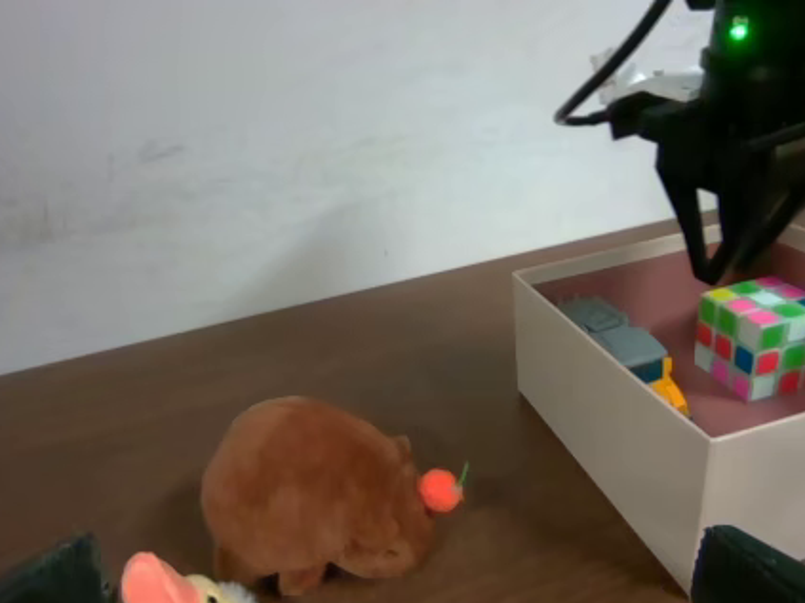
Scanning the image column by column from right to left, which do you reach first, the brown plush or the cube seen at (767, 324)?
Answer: the cube
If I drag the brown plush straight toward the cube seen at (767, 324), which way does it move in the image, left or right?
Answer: right
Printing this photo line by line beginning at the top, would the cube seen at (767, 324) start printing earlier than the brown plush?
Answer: yes
